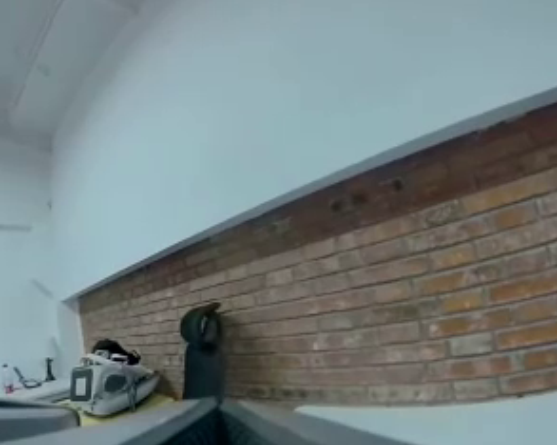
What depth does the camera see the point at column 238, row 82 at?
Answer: From the lens, the point at column 238, row 82 is about 38.6 in away.
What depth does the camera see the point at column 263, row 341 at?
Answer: From the lens, the point at column 263, row 341 is about 38.1 in away.
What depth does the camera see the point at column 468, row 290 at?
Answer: From the lens, the point at column 468, row 290 is about 26.2 in away.
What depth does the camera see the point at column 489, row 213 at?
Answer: From the lens, the point at column 489, row 213 is about 26.2 in away.
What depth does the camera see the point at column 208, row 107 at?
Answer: From the lens, the point at column 208, row 107 is about 41.3 in away.
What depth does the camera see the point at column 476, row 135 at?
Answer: From the lens, the point at column 476, row 135 is about 27.6 in away.
